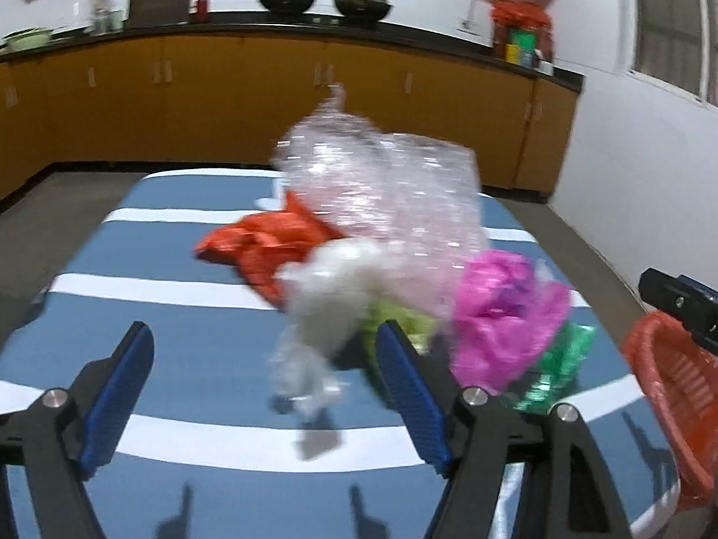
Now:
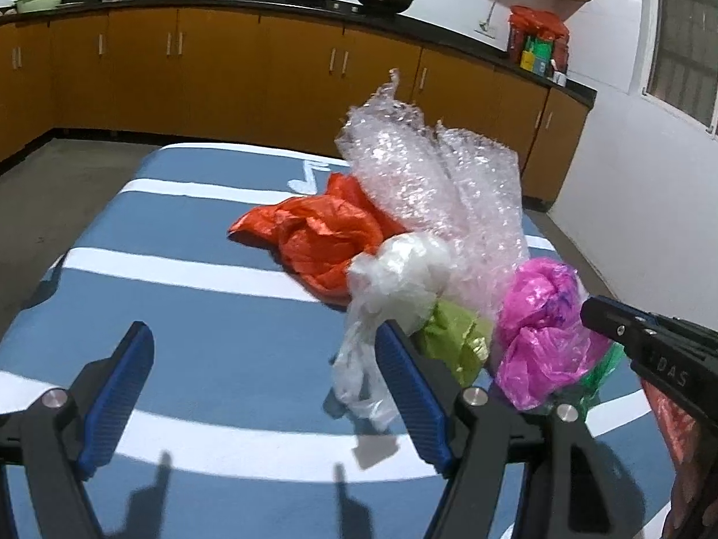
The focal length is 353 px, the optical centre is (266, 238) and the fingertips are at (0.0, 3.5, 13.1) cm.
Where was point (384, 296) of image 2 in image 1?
[316, 299]
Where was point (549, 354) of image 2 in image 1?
[505, 342]
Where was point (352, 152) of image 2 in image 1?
[290, 168]
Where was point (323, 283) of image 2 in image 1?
[277, 291]
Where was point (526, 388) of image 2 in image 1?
[480, 377]
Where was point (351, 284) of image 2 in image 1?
[286, 290]
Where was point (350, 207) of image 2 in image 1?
[291, 220]
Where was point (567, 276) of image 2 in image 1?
[524, 264]
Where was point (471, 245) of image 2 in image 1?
[414, 245]
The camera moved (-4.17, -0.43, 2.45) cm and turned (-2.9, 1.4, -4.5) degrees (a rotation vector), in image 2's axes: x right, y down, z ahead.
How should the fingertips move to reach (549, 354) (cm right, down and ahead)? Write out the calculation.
Match in image 1: (505, 342)
Lens distortion: too large to triangulate
Depth ~ 14.8 cm
Right of the camera ~ 16.5 cm
Down from the camera ~ 6.8 cm
From the fingertips = (right, down, depth) - fingertips = (16.5, 6.8, 14.8) - (0.0, 3.5, 13.1) = (16.5, 3.3, 1.7) cm
Is that point where the fingertips would close? no
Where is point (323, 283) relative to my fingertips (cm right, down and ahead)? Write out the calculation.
Match in image 1: (277, 291)
Lens distortion: small
Without the rotation = (277, 291) rotated by (2.9, -1.4, 4.5) degrees = (265, 273)
Shift in x = 265 - 323 = -58 px
Pixels from centre = 265 - 266 = -1 px
Depth = (focal length * move right - pixels from centre * move ahead) / shift = (353 * (-4.17) - (-1) * 2.45) / (-58) = (-1472.01 - (-2.45)) / (-58) = -1469.56 / (-58) = 25.3 cm
Right of the camera = (x - centre x) * depth / focal length = (323 - 266) * 25.3 / 353 = 4.1 cm
Down from the camera = (y - centre y) * depth / focal length = (283 - 238) * 25.3 / 353 = 3.2 cm
From the fingertips = (right, down, depth) - fingertips = (4.1, 3.2, 25.3) - (0.0, 3.5, 13.1) = (4.1, -0.3, 12.2) cm
Is that point where the fingertips would close? no
